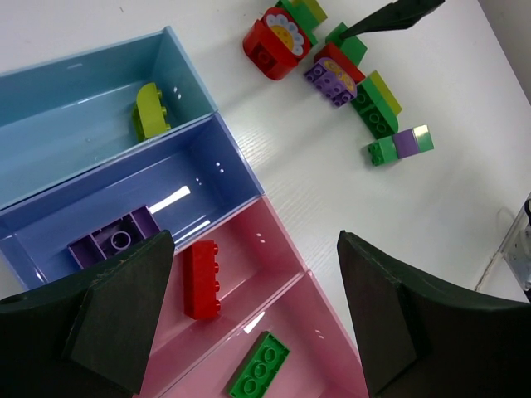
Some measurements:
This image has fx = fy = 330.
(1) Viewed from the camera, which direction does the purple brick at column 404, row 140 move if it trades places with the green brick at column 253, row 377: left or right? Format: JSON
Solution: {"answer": "left"}
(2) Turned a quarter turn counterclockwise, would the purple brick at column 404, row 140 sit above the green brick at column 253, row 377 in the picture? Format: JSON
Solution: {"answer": "yes"}
